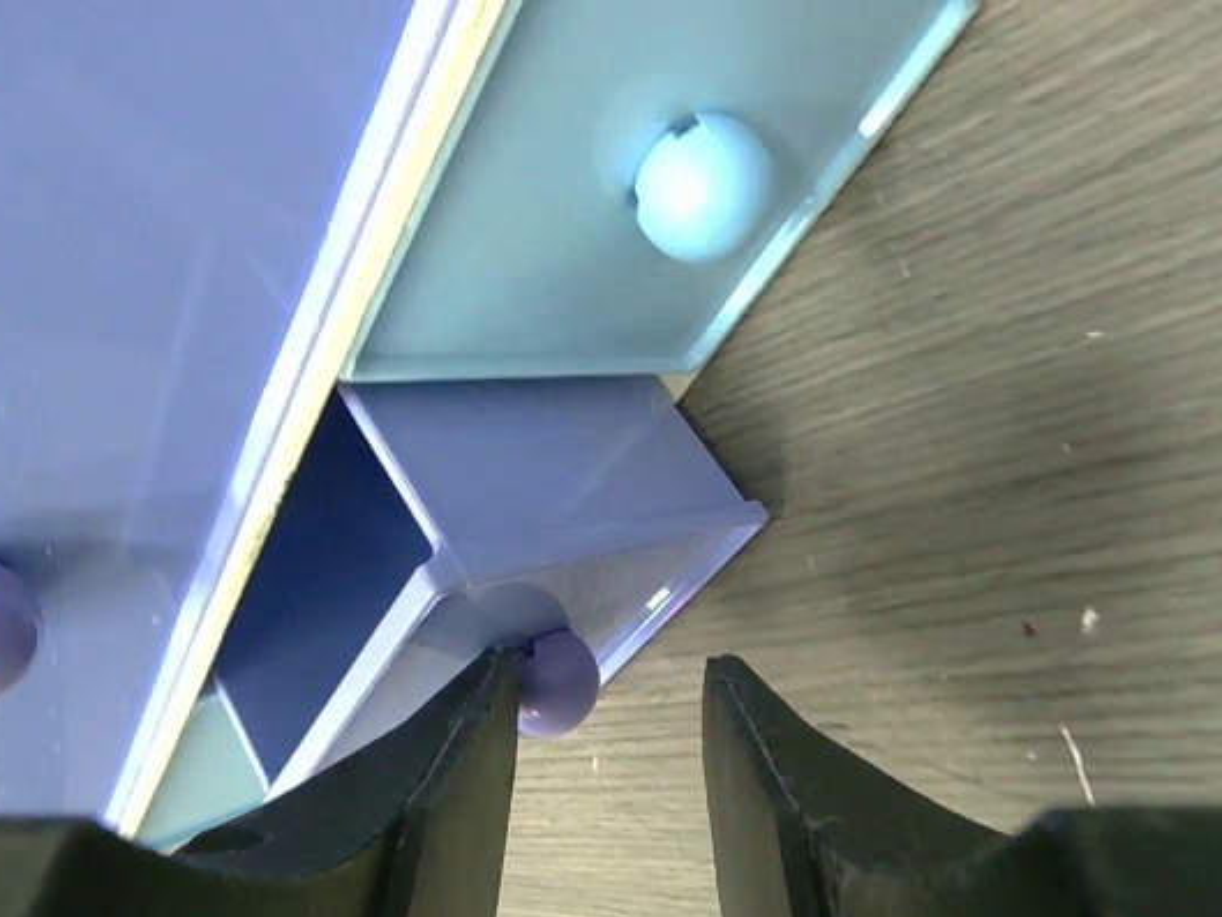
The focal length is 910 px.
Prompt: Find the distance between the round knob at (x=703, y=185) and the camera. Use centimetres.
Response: approx. 12 centimetres

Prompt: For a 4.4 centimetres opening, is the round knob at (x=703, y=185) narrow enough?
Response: yes

